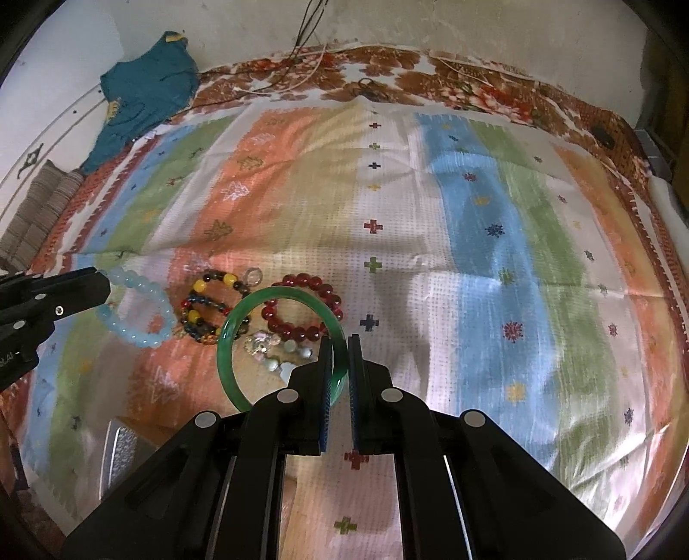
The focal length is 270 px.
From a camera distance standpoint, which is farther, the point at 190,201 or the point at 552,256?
the point at 190,201

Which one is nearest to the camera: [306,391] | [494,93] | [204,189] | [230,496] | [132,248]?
[230,496]

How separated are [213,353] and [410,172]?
1.058 ft

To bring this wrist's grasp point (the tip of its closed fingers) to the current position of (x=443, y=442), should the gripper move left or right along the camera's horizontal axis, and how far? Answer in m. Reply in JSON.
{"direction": "right", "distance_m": 0.028}

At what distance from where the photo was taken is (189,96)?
564 mm

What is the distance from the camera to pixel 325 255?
0.257 m

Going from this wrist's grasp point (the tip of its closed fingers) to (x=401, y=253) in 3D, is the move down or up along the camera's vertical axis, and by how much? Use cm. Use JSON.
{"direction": "up", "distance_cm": 6.5}

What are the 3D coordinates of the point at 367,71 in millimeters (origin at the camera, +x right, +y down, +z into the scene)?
(62, -554, 536)

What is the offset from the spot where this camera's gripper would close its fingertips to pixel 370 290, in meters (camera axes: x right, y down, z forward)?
(0.023, -0.028, 0.113)

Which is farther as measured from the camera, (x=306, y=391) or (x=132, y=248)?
(x=132, y=248)

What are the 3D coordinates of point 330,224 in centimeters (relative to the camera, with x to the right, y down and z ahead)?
(-1.4, -6.3, 28.5)

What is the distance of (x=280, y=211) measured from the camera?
30.2cm

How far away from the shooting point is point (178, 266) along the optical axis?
0.266 metres

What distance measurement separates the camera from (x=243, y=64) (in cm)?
61.4

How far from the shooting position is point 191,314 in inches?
9.40

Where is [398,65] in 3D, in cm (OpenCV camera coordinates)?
(14.8, -59.1, 53.5)

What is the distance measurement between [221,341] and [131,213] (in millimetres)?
383

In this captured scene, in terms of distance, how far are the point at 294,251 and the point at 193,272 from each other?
0.399 ft

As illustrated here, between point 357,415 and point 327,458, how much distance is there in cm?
13.6

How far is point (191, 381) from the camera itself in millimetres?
206

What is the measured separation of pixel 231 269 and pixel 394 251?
0.559 ft

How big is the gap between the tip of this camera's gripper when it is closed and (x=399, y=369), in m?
0.090

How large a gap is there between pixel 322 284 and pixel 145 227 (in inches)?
11.57

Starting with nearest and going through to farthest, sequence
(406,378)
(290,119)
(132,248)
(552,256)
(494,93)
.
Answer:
(406,378) < (552,256) < (132,248) < (290,119) < (494,93)

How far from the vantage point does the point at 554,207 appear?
0.997 feet

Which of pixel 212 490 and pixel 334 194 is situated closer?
pixel 212 490

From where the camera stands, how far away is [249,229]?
0.291 metres
